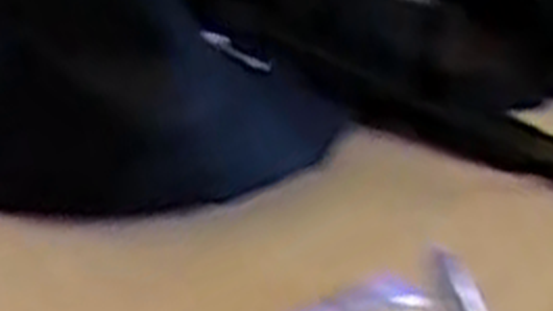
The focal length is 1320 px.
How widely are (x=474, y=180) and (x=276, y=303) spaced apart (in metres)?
0.139

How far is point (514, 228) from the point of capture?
647 mm

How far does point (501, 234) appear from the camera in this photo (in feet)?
2.113

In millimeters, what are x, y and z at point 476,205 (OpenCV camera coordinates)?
(100, 25, 666)

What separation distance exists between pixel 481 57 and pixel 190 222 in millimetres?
205

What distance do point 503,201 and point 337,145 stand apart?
0.088 metres

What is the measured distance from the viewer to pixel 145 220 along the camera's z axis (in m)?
0.636

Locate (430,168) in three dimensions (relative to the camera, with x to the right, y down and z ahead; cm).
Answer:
(7.9, 0.7, 68.5)

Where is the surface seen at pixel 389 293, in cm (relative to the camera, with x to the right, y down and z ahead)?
(4.9, 6.0, 57.3)

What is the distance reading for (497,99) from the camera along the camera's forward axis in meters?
0.729

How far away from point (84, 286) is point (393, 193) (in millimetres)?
163

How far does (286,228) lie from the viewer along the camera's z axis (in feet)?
2.099

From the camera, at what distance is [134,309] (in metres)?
0.594

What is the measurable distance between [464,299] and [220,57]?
0.594 ft

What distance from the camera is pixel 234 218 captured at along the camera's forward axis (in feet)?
2.093

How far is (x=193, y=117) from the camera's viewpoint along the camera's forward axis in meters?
0.612

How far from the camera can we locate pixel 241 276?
24.21 inches
